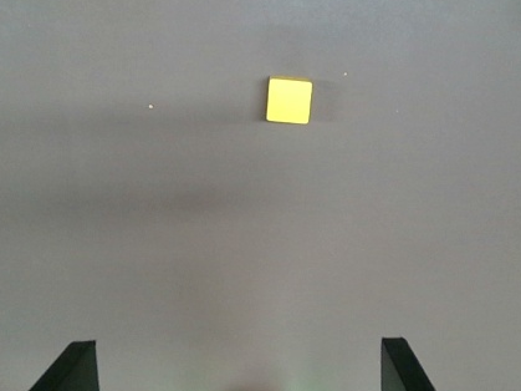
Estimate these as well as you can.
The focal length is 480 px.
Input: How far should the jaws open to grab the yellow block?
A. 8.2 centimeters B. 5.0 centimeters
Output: B.
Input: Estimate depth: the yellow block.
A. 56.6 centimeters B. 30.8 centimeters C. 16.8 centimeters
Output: A.
